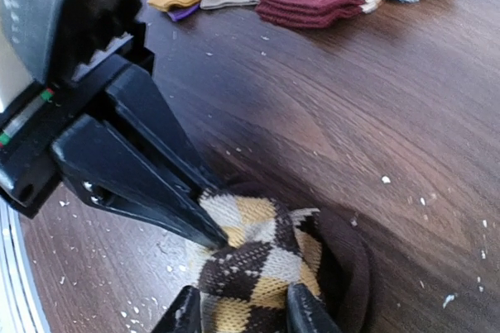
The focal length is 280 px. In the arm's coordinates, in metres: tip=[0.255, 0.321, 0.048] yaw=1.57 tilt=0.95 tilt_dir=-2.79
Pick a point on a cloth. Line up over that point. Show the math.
Cloth: pixel (304, 1)
Where the gripper would land: (243, 298)
Offset right in the picture ≈ 0.040 m
Offset up in the picture ≈ 0.170 m
Picture right, in the arm's axes = (cos(yaw), sin(yaw)) = (cos(1.57), sin(1.57)) = (0.001, 1.000)
Picture up, in the arm's axes = (-sin(yaw), cos(yaw)) = (-1.000, 0.001)
Move = offset right * picture right + offset up * picture up = 0.040 * (0.001, 1.000) + 0.170 * (-1.000, 0.001) = (-0.170, 0.040) m
New position = tip + move = (0.255, 0.321) + (-0.170, 0.040) = (0.085, 0.361) m
Distance to move = sqrt((-0.170)^2 + 0.040^2) = 0.175 m
Lined up already (within 0.02 m)? 0.175 >= 0.02, so no
